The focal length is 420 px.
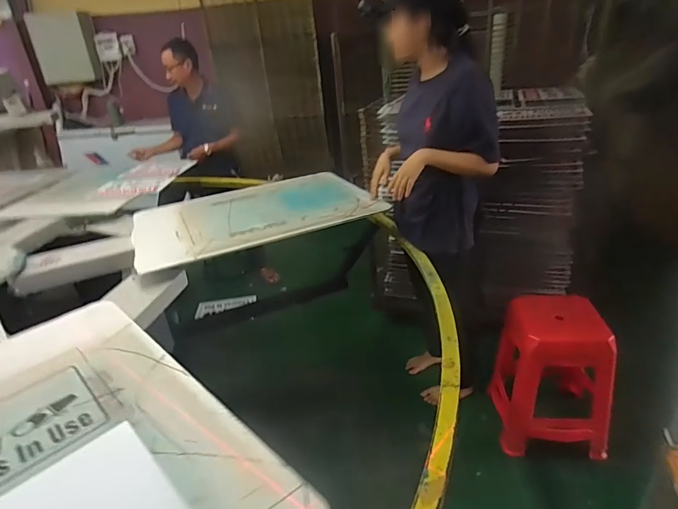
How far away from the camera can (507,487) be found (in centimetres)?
141.0

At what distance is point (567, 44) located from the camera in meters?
1.967

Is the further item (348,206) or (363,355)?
(363,355)

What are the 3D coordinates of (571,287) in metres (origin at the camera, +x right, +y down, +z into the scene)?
(1.114, 0.158, 2.033)

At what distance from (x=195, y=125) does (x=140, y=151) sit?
370 mm

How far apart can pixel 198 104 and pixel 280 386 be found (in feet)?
5.926

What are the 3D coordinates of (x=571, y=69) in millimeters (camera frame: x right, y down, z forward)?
(1128, -898, 2063)

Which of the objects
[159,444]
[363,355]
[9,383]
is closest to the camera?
[159,444]

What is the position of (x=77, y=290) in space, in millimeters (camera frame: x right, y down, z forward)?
(-1237, 170, 2007)

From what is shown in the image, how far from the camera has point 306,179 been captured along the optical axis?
6.286 ft

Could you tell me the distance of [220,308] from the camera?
2730mm

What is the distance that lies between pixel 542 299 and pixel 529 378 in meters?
0.298

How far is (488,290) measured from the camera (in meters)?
2.072

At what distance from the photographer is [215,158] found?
8.370 feet

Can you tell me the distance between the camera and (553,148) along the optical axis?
1681 millimetres

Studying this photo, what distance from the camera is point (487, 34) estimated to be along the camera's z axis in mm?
1967

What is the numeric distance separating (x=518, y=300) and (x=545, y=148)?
24.59 inches

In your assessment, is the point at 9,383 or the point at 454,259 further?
the point at 454,259

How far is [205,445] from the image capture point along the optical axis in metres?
0.649

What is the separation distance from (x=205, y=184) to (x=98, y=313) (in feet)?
5.448

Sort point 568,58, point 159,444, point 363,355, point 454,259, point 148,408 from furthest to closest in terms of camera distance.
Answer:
1. point 363,355
2. point 568,58
3. point 454,259
4. point 148,408
5. point 159,444

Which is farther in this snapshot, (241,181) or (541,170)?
(241,181)

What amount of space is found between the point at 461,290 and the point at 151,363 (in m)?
1.065
